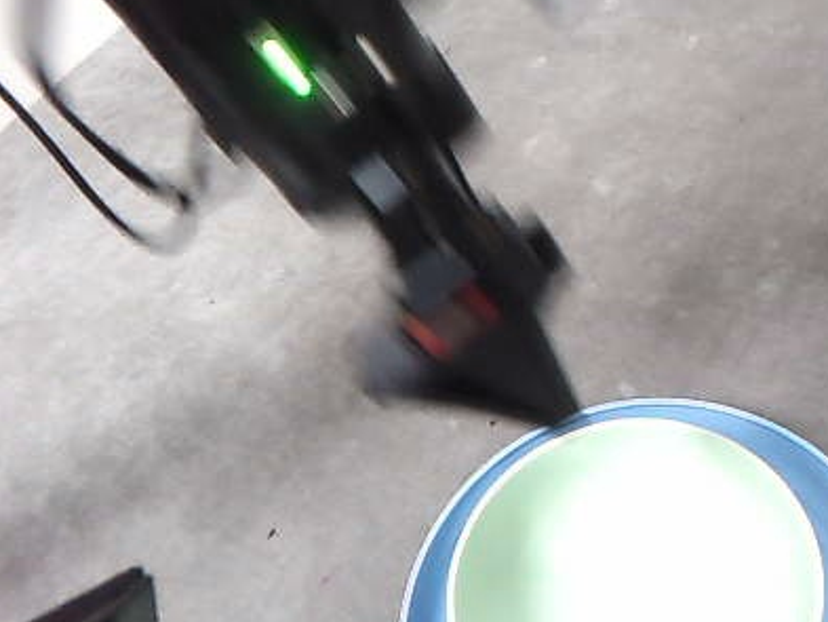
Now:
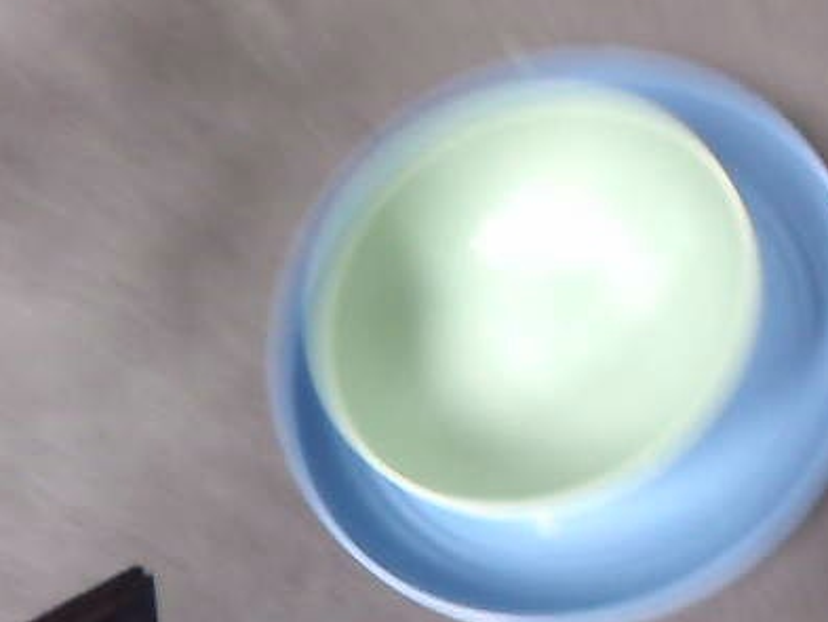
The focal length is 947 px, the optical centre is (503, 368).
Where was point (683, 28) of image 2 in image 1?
[773, 388]
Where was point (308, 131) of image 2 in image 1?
[452, 423]
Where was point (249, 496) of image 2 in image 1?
out of view
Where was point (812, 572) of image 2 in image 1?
out of view
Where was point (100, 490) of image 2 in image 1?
out of view
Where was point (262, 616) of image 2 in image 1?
out of view
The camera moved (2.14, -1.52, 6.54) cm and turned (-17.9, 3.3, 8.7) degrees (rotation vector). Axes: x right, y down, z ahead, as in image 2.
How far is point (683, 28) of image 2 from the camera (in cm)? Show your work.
Match in image 1: (773, 388)
Lens distortion: small
Corrected for the turn = (773, 388) rotated by (17.9, -3.3, -8.7) degrees = (703, 48)
Disparity in x = 703 − 683 = 20 px
Pixels from centre = 703 − 503 = 200 px
Depth = (focal length × move right − pixels from centre × move ahead) ÷ disparity = (947 × 2.14 − 200 × 6.54) ÷ 20 = (2026.58 − 1308) ÷ 20 = 718.58 ÷ 20 = 35.9 cm
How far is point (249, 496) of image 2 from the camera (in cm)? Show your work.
Match in image 1: out of view, so can't triangulate
Depth by eye ≈ 35.8 cm
